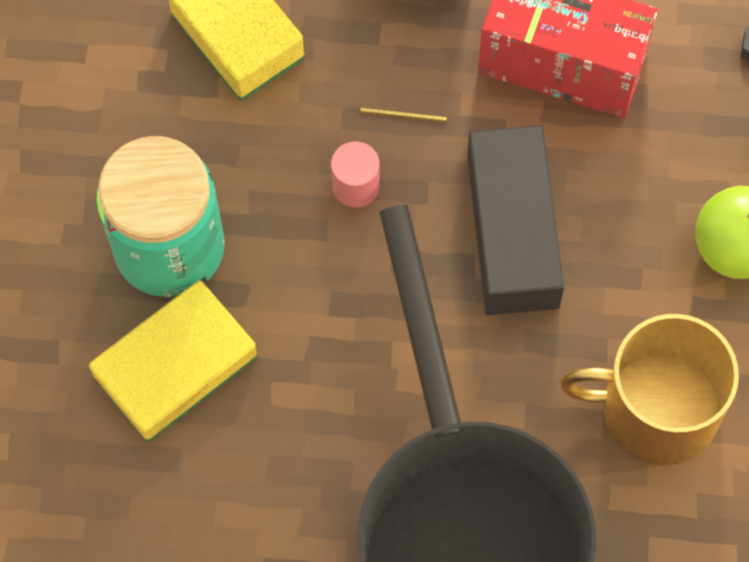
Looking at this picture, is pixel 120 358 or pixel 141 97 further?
pixel 141 97

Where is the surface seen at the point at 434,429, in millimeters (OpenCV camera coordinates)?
(44, 108, 1570)

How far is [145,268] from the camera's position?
64.84 inches

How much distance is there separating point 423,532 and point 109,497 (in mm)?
240

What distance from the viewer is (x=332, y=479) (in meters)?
1.66

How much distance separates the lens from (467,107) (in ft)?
5.78

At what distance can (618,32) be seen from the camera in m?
1.70

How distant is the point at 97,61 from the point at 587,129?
40.5 cm

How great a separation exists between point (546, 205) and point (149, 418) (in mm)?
345

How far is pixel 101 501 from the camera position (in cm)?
165.1

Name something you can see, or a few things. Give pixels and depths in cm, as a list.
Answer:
- jar [161, 215]: 159.5 cm

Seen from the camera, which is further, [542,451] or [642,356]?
[642,356]

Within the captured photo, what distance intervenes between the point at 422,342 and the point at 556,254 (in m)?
0.15

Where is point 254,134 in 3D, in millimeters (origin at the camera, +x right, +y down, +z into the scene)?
(-97, -119, 1756)

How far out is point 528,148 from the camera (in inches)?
66.73

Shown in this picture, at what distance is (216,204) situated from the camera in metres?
1.64

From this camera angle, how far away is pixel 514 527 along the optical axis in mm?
1638
